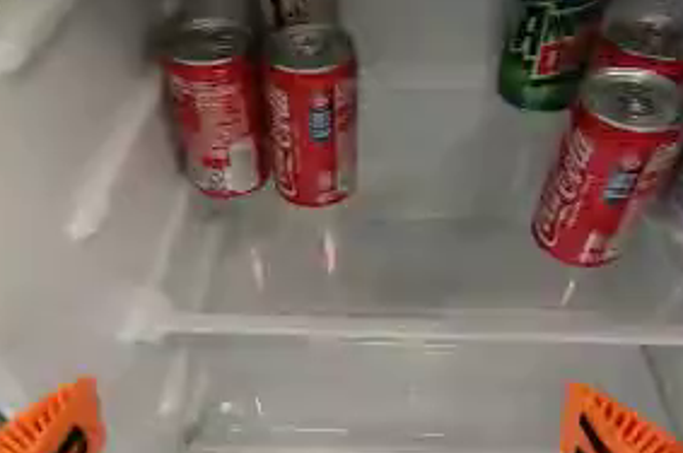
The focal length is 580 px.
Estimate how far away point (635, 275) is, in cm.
37.4
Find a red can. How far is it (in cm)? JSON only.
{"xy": [616, 153], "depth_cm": 28.5}
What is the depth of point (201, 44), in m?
0.337
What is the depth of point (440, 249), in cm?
58.1
